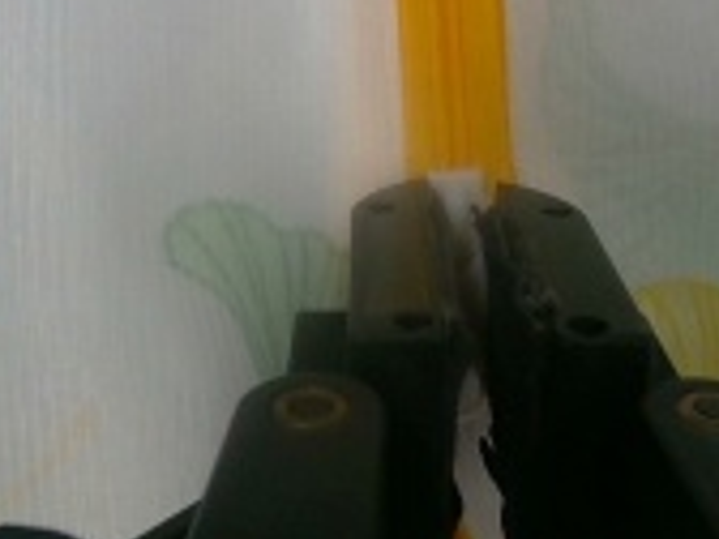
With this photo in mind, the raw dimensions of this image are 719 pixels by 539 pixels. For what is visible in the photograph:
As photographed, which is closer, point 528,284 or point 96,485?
point 528,284

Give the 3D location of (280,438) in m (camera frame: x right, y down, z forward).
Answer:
(-0.006, 0.013, 0.070)

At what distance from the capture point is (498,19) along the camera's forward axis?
110 mm

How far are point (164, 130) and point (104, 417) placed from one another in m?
0.04

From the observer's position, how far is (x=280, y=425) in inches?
2.82

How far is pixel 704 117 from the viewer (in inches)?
4.27

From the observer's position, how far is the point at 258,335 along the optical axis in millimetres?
114

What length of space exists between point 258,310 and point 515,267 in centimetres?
4.0

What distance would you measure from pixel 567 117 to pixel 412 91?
2.0cm

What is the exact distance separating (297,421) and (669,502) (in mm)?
28

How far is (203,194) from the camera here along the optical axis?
113 mm

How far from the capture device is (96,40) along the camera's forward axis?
11.9 cm

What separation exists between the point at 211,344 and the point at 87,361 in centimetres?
1.5

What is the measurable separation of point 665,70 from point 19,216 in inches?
3.14

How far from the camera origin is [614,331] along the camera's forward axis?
7.5 centimetres

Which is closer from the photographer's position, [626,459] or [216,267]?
[626,459]

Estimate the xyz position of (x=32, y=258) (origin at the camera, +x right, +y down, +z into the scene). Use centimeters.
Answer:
(-3.8, -0.1, 10.9)

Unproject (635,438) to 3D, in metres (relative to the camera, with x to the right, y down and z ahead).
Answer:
(0.022, 0.013, 0.074)

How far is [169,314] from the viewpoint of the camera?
11.4 cm

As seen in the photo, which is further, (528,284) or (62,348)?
(62,348)

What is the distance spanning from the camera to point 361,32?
0.11m
